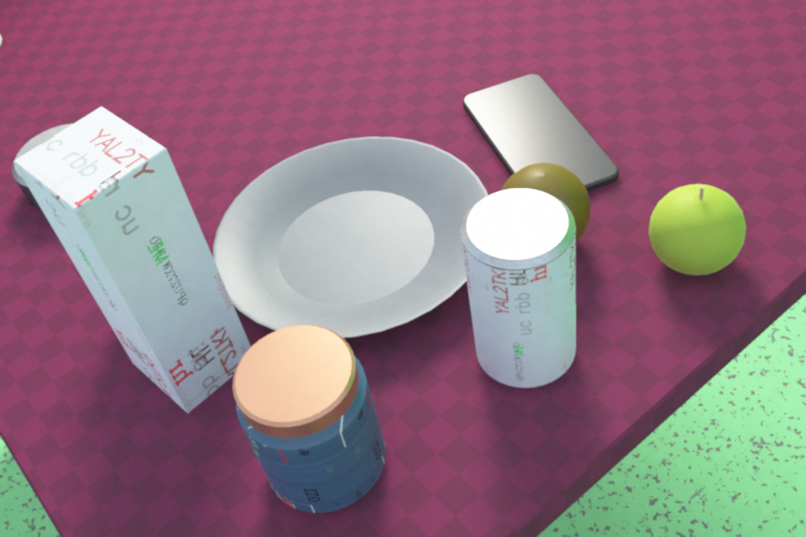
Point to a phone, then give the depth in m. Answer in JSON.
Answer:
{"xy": [537, 131], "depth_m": 0.752}

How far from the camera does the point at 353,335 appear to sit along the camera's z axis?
0.611 m

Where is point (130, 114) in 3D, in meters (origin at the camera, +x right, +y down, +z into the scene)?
(-0.261, -0.147, 0.866)

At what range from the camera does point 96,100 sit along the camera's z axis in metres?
0.891

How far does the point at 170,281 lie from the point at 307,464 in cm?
14.1

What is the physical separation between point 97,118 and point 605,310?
352mm

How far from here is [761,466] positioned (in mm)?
1352

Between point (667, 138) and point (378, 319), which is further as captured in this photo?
point (667, 138)

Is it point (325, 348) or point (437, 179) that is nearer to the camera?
point (325, 348)

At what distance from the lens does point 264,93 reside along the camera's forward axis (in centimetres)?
85.9

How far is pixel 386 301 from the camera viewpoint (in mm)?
649

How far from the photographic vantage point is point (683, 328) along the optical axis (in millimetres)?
605

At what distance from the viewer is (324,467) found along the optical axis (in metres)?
0.508

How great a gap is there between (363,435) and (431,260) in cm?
19.2

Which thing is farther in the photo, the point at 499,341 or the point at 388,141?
the point at 388,141

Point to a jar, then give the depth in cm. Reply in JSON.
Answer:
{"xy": [310, 418], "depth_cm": 48.0}

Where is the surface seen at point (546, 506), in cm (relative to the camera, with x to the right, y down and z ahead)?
(8.5, 14.0, 53.4)

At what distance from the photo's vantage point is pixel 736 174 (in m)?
0.696

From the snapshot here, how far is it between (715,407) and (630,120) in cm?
81.5
